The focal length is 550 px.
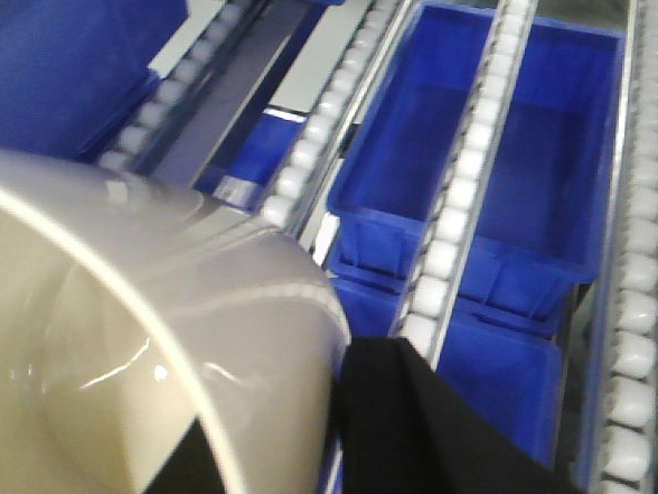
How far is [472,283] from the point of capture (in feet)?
2.50

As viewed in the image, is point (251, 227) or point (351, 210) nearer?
point (251, 227)

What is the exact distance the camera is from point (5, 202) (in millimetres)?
72

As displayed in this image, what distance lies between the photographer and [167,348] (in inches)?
2.67

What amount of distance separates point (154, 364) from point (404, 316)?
0.910ft

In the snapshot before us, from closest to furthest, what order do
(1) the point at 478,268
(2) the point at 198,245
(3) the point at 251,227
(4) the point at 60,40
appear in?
1. (2) the point at 198,245
2. (3) the point at 251,227
3. (4) the point at 60,40
4. (1) the point at 478,268

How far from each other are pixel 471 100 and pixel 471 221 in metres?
0.15

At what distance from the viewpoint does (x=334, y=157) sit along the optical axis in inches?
21.02

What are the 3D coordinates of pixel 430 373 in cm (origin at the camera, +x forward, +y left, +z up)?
(10.2, -1.8, -2.3)

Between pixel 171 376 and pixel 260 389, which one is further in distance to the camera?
pixel 171 376

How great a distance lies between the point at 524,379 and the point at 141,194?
0.79 metres

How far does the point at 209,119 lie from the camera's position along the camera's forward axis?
1.670 feet

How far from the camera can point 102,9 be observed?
481 mm

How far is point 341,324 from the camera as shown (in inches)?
4.96

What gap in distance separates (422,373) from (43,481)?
0.12 meters

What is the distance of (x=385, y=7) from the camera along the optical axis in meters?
0.64

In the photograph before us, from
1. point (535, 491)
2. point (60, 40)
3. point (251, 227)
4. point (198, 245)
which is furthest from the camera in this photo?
point (60, 40)

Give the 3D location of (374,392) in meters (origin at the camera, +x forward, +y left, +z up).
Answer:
(0.100, -0.008, -0.026)

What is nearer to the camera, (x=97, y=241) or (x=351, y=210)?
(x=97, y=241)

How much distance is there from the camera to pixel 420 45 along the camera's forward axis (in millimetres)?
1001

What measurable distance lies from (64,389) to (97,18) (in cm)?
41.5

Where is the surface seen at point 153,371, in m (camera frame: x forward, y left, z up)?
(0.166, 0.052, -0.037)
